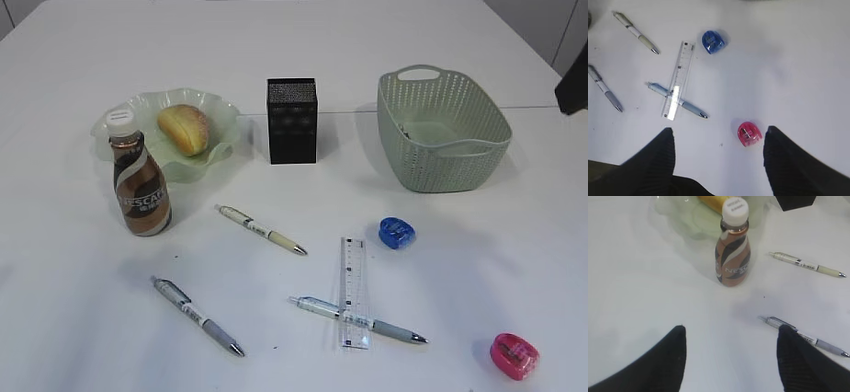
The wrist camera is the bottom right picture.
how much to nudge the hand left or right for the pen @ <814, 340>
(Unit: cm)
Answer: Right: 13.4 centimetres.
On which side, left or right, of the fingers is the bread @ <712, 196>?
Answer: Left.
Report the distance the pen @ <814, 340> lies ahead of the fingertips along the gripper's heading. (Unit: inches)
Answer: About 7.4 inches.
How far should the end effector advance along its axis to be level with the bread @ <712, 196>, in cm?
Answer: About 35.5 centimetres.
